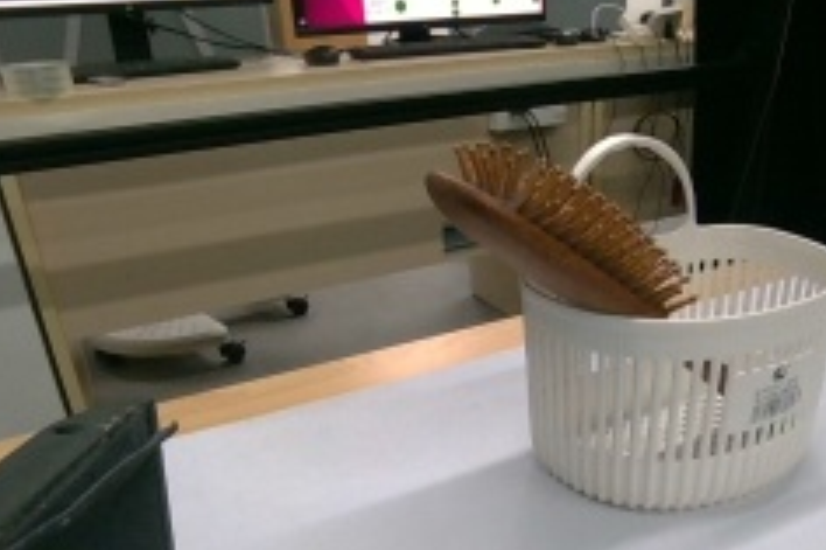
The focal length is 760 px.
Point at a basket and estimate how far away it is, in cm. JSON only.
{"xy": [673, 401], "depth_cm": 32.7}
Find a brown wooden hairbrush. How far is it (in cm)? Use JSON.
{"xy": [523, 208], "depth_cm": 28.7}
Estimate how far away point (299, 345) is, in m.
2.049
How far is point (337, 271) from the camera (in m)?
1.578
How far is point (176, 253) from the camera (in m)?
1.417
